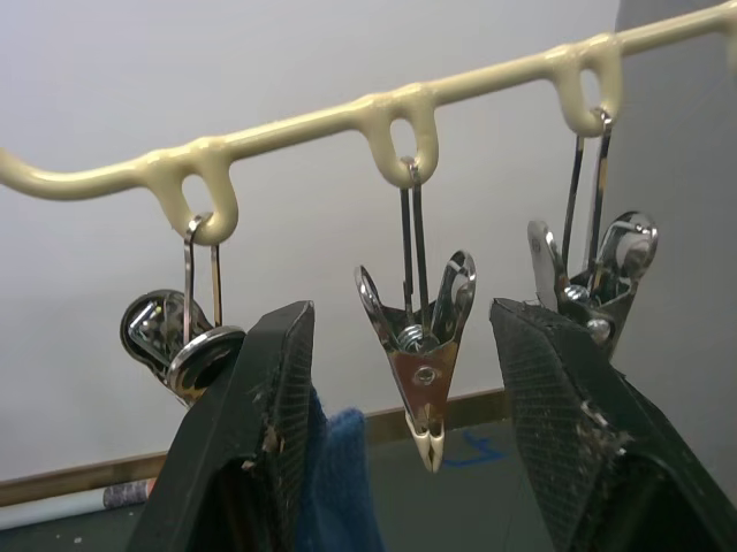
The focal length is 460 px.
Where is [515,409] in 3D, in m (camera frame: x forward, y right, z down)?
(0.093, 0.031, 0.029)

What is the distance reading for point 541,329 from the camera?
0.081 m

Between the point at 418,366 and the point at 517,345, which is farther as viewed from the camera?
the point at 418,366

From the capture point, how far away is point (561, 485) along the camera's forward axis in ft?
0.231

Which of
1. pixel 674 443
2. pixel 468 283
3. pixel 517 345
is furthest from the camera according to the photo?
pixel 468 283

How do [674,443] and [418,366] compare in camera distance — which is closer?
[674,443]

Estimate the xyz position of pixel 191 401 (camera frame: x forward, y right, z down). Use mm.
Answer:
(83, -32, 24)

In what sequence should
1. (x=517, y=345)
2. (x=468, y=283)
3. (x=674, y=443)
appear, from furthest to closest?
1. (x=468, y=283)
2. (x=517, y=345)
3. (x=674, y=443)

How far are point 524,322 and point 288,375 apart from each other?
4.6cm

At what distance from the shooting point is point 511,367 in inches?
3.73

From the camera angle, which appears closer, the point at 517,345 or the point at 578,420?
the point at 578,420

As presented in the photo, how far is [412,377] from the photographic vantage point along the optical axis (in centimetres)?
13.4

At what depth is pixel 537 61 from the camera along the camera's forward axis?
0.123m

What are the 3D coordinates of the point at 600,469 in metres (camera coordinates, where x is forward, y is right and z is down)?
(0.060, 0.032, 0.027)

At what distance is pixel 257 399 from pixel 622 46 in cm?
13.5

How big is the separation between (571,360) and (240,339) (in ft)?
0.190

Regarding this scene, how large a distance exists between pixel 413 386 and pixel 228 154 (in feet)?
0.273

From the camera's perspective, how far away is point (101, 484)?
1022 mm

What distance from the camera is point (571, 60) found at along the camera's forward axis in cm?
12.3

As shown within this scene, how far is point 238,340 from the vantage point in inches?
3.35

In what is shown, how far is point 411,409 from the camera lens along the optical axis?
0.137 meters

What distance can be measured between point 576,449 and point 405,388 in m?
0.073
